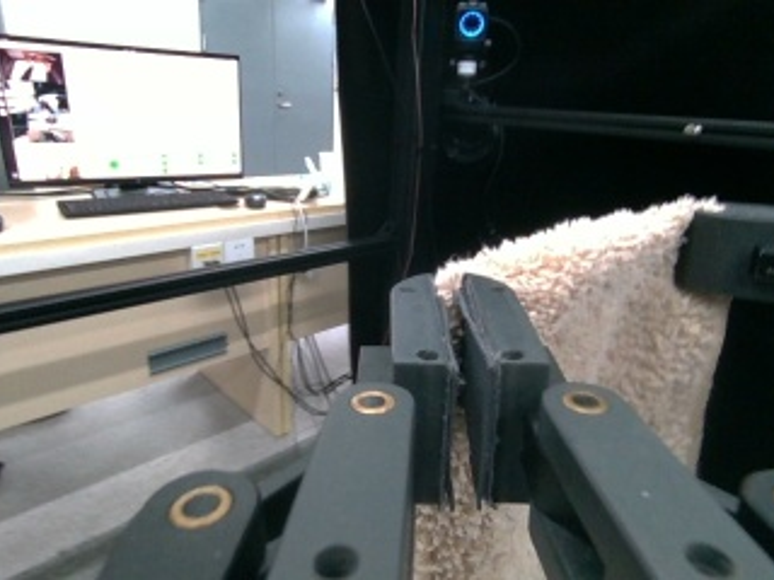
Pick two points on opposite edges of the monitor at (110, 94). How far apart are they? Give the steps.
Physical size ≈ 34.4 cm
Opposite edges: (109, 45), (113, 181)
Apparent size = √((113 − 109)² + (181 − 45)²) = 136 px
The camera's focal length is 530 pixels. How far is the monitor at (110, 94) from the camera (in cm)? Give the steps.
Depth = focal length × physical size / apparent size = 530 × 34.4 / 136 = 134.1 cm
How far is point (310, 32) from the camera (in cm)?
394.0
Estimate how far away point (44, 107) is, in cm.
129.0
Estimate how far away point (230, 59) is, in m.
1.499
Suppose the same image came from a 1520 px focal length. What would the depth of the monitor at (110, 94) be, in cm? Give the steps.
Depth = focal length × physical size / apparent size = 1520 × 34.4 / 136 = 384.5 cm
